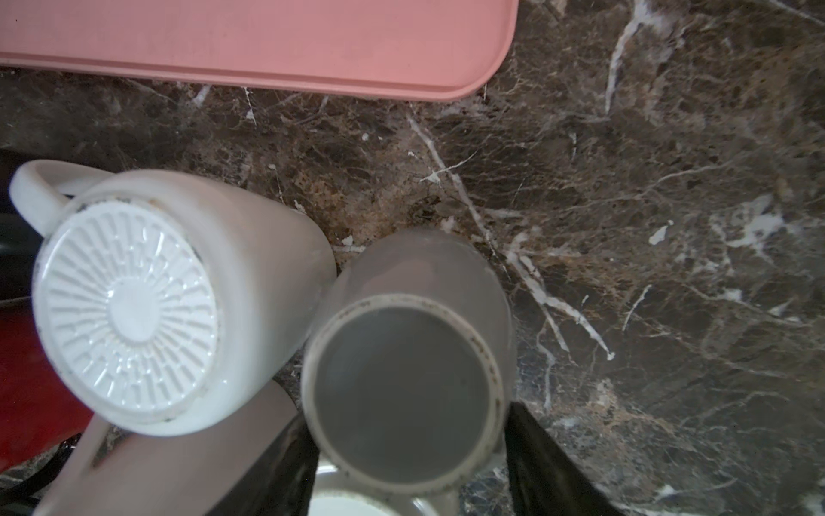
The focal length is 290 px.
<question>To get rid of the mug at (184, 274) with a single half-width crop, which side should I cut away, right or left?</question>
<answer>left</answer>
<question>Would the centre of the photo get closer to the mug at (184, 274) if the mug at (184, 274) were nudged slightly rightward?</question>
<answer>yes</answer>
